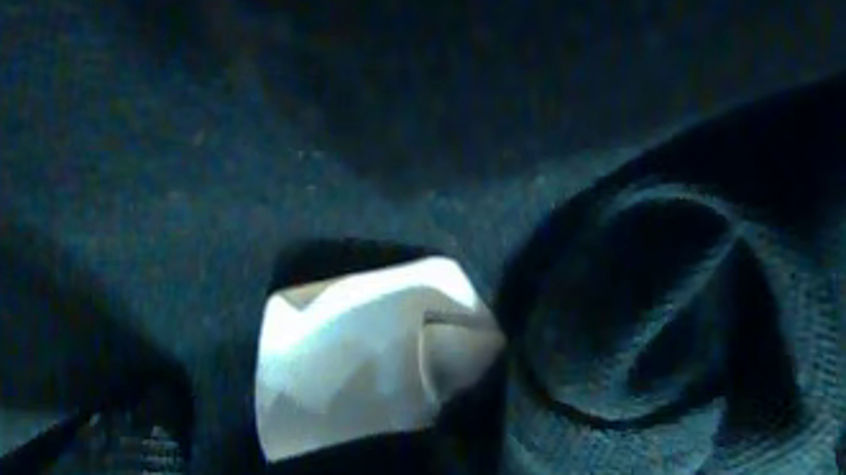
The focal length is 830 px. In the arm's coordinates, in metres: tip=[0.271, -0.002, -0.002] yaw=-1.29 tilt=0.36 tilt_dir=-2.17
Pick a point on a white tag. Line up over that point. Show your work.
White tag: pixel (371, 356)
Where the gripper would land: (506, 414)
Error right in the picture ≈ -0.014 m
Error up in the picture ≈ 0.009 m
Picture right, in the arm's axes = (cos(yaw), sin(yaw)) = (cos(-1.29), sin(-1.29)) = (0.277, -0.961)
Picture up, in the arm's axes = (-sin(yaw), cos(yaw)) = (0.961, 0.277)
Move = error right × picture right + error up × picture up = -0.014 × (0.277, -0.961) + 0.009 × (0.961, 0.277) = (0.005, 0.016) m
Goal = tip + move = (0.271, -0.002) + (0.005, 0.016) = (0.276, 0.014) m
Length of the move = √(0.005² + 0.016²) = 0.017 m
Lined up to begin with (within 0.02 m)? 0.017 < 0.02, so yes
